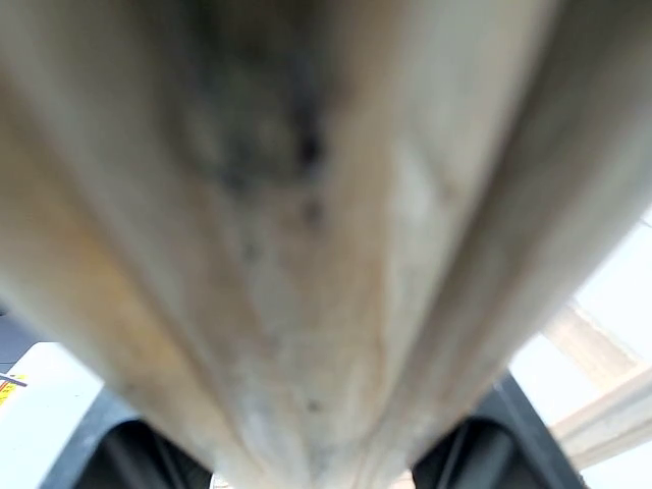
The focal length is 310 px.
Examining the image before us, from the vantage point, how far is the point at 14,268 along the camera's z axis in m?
0.048

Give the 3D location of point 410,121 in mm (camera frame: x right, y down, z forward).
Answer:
(12, -19, 41)

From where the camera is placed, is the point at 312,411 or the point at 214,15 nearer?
the point at 214,15

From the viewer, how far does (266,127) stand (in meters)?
0.041

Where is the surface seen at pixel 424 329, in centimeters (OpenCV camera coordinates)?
(1.9, 1.2, 5.4)

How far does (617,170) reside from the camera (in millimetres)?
44

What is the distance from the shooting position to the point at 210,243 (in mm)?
48

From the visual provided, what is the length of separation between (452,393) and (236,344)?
0.137 ft

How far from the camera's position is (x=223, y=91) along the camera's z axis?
40mm

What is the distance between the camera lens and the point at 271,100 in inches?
1.57

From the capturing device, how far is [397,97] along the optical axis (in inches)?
1.57

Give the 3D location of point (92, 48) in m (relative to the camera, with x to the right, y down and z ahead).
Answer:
(-0.028, -0.026, 0.038)

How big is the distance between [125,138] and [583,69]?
0.060m

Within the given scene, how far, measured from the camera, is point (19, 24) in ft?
0.120

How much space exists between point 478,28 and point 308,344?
0.167ft

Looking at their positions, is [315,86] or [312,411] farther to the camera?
[312,411]

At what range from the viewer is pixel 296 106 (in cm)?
4.0

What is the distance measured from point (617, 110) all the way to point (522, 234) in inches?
0.76

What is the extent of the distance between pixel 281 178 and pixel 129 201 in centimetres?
2.2

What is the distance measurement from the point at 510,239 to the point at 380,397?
1.46 inches
